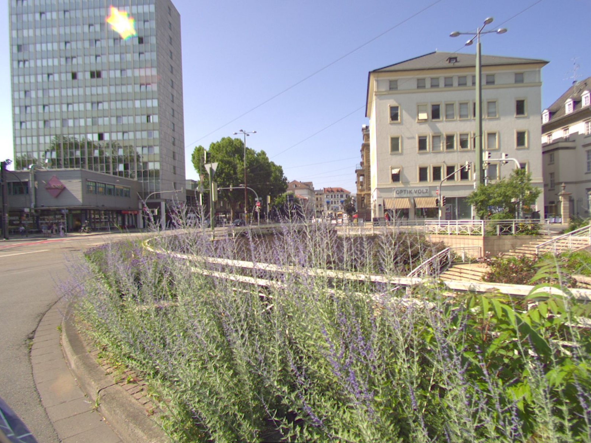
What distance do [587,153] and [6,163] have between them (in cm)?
6525

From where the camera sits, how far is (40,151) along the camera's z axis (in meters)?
67.0

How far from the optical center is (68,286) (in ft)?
29.2

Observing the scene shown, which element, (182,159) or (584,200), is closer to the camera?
(584,200)

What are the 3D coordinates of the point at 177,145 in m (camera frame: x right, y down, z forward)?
(-23.95, -14.99, 73.93)

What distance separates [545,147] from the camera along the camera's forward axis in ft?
173

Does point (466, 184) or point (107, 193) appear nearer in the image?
point (466, 184)

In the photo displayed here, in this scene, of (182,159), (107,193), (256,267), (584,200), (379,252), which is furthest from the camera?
(182,159)

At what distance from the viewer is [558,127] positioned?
173 feet

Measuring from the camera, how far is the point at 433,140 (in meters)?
45.3

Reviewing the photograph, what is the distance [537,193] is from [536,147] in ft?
94.0

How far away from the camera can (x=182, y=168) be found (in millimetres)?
76517

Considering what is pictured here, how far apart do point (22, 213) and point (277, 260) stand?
48559 mm

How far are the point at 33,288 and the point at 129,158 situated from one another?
6348cm

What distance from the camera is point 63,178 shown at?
1968 inches

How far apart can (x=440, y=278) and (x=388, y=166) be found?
89.5 feet

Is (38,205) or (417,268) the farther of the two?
(38,205)

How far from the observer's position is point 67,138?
6666cm

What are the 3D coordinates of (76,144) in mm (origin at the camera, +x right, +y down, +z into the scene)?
(-40164, -13780, 66640)

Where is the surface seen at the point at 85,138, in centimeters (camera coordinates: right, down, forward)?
(-3848, -1472, 6640)

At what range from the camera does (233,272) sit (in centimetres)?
1752

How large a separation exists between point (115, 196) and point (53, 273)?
5313 centimetres

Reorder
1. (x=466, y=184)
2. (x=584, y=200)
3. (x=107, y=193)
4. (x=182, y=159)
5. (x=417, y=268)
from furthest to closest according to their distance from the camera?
(x=182, y=159) > (x=107, y=193) > (x=584, y=200) > (x=466, y=184) > (x=417, y=268)
